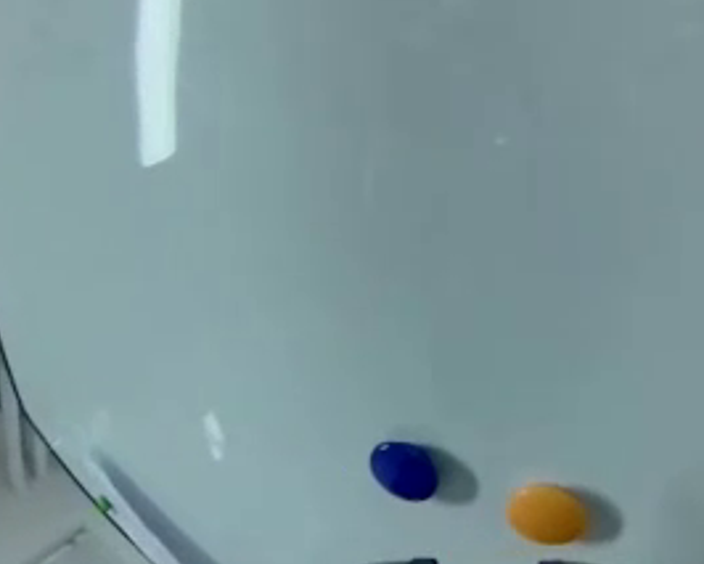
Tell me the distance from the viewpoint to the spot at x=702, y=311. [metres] About 0.074 m.
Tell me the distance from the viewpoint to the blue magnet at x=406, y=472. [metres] About 0.135 m.
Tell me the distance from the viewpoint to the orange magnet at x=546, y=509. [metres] About 0.113 m.
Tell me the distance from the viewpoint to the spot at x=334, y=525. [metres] About 0.194 m.
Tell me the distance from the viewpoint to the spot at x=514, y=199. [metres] About 0.097 m.
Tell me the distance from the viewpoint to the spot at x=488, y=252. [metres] About 0.105 m.
